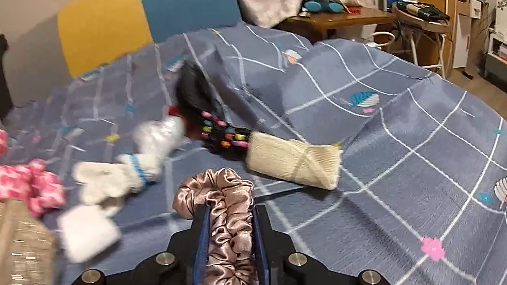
The breadth of the beige roll is about 4.5 cm.
Measured from the camera, the farther of the bronze satin scrunchie and the beige roll is the beige roll.
Measured point to point, the bronze satin scrunchie near <230, 273> and the beige roll near <290, 160> are 18.5 cm apart.
